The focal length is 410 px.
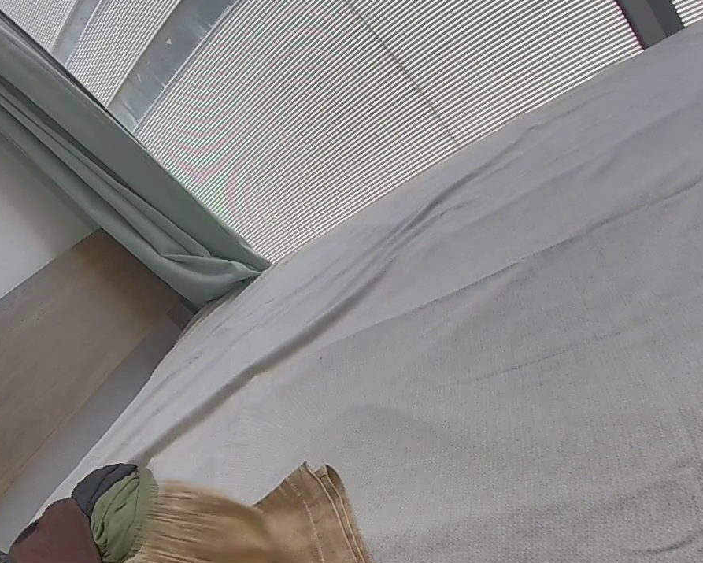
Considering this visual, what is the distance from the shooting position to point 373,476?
0.920ft

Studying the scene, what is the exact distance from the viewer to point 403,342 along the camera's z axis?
0.425 m

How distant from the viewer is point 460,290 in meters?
0.448

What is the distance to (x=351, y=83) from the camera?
1.109m

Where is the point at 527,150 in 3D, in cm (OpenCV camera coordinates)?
(29.8, -22.3, 71.1)

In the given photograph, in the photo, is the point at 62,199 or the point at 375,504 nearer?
the point at 375,504

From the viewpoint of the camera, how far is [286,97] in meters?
1.136

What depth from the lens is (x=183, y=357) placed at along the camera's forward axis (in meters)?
1.002

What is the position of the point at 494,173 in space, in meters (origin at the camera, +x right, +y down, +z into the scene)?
(0.238, -0.179, 0.711)

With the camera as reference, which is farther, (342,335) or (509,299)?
(342,335)

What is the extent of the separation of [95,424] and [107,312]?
0.377m

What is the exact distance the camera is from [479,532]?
19.9 centimetres

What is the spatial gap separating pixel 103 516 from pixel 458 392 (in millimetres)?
438

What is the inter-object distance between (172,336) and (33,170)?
79.2 cm

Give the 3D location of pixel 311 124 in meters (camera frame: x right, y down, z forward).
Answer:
(-0.091, -0.434, 1.162)

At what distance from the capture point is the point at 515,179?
0.630m

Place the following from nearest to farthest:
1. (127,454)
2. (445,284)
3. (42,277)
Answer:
(445,284) → (127,454) → (42,277)

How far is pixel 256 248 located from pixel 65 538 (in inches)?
41.86

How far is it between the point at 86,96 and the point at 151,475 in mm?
1177

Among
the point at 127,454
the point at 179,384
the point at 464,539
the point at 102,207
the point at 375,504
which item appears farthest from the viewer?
the point at 102,207

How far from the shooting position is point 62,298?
102.1cm

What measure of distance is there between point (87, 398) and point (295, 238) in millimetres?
793

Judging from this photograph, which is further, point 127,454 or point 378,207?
point 378,207
